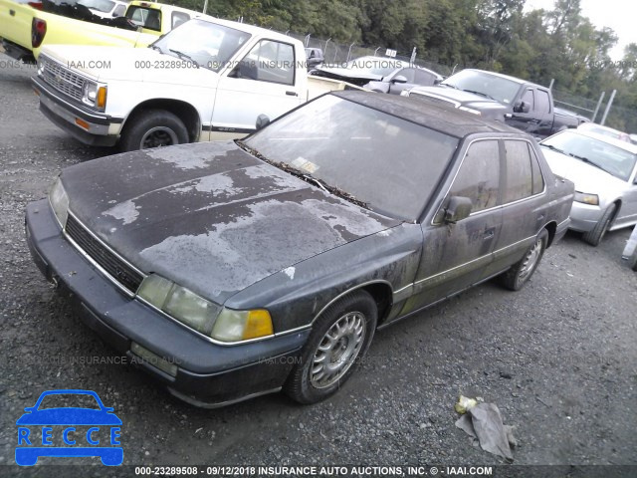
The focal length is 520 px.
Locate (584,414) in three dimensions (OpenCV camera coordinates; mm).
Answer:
(1896, 1251, 3670)

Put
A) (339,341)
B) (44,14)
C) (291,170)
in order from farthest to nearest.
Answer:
(44,14)
(291,170)
(339,341)

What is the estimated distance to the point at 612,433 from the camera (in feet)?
11.6

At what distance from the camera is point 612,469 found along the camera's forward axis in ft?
10.6

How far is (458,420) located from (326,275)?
1.42 metres

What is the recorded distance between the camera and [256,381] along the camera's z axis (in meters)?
2.52

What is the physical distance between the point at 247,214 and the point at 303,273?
58 centimetres

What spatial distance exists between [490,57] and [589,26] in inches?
845

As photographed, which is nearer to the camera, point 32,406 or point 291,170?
point 32,406

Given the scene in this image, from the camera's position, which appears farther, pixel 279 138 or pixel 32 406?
pixel 279 138

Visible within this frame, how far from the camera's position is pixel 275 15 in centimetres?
3145

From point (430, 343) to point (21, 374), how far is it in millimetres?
2802

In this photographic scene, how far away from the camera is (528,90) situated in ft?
37.6

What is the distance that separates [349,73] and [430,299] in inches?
451

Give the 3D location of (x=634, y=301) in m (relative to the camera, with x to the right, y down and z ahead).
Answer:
(3.77, 0.74, 6.15)

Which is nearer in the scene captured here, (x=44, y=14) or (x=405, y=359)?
(x=405, y=359)

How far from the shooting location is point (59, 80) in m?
5.71

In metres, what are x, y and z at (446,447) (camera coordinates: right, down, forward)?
(0.75, 1.23, 3.03)

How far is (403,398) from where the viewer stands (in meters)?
3.35

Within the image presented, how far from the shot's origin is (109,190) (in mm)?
3043

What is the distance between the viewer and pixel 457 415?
3328 mm

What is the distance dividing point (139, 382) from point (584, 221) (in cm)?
677

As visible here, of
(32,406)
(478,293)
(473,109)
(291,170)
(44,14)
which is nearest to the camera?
(32,406)
